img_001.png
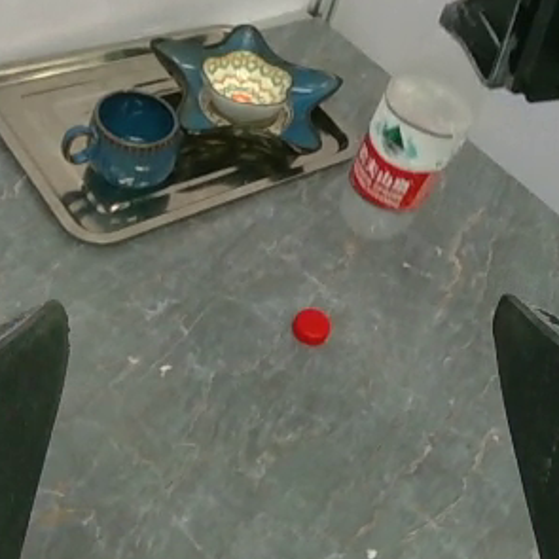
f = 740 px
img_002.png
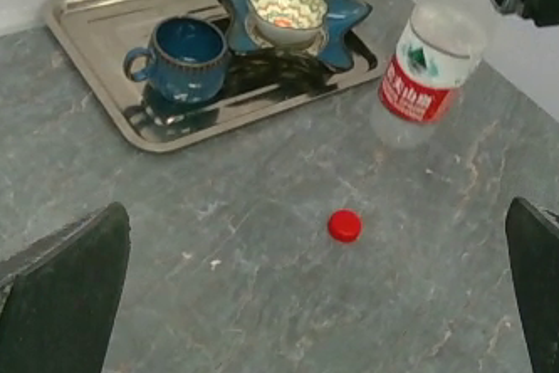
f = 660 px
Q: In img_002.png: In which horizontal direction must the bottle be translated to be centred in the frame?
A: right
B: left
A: B
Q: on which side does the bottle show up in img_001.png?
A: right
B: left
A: A
